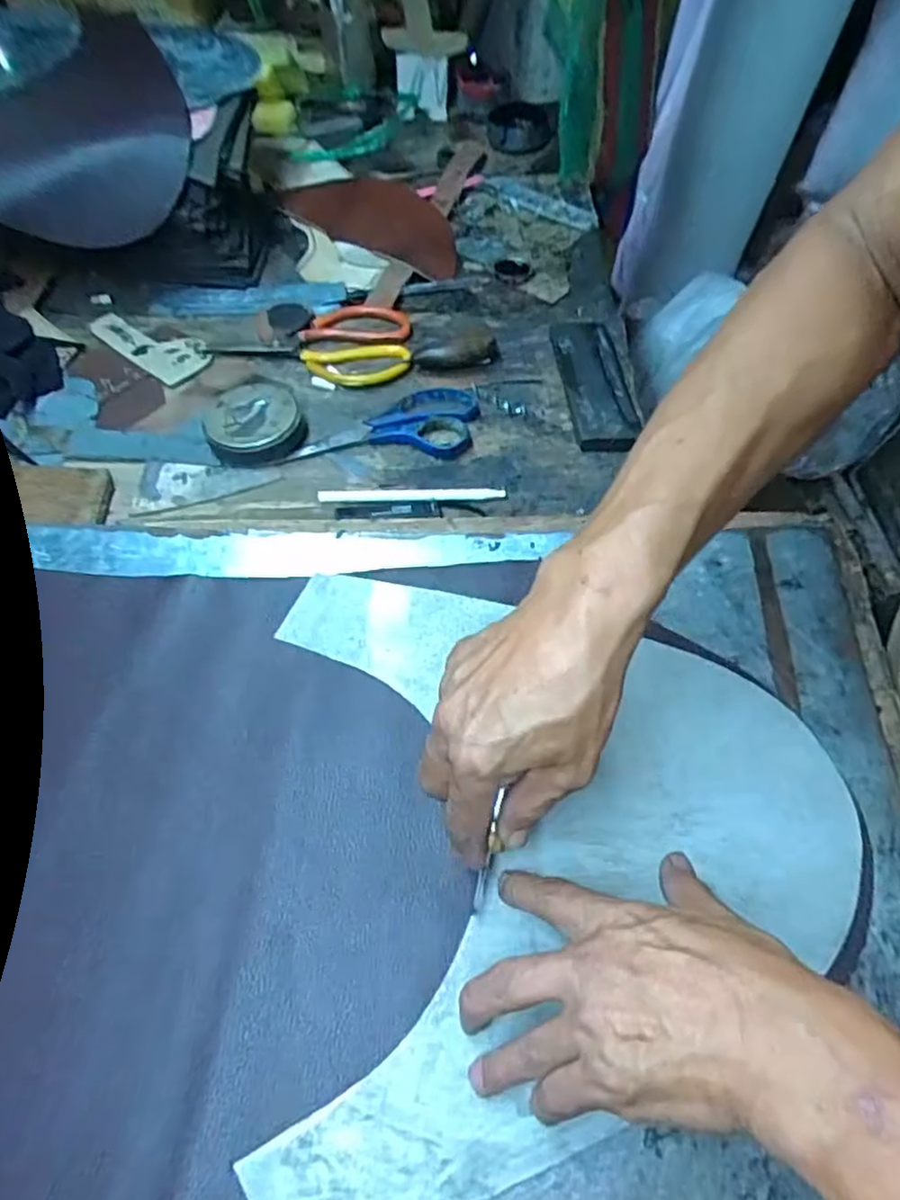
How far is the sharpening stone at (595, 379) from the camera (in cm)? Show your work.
Opposite edges: (579, 321), (613, 452)
True size ≈ 11.7 cm
Size in the image = √((613 - 579)² + (452 - 321)²) = 135 px
Focal length ≈ 680 px
Depth = focal length · true size / size in the image = 680 · 11.7 / 135 = 58.9 cm
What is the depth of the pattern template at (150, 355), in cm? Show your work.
Opposite edges: (104, 315), (197, 376)
True size ≈ 10.3 cm
Size in the image = √((197 - 104)² + (376 - 315)²) = 111 px
Depth = focal length · true size / size in the image = 680 · 10.3 / 111 = 63.1 cm
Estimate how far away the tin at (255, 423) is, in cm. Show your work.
Opposite edges: (202, 424), (308, 424)
True size ≈ 8.7 cm
Size in the image = 308 - 202 = 106 px
Depth = focal length · true size / size in the image = 680 · 8.7 / 106 = 55.8 cm
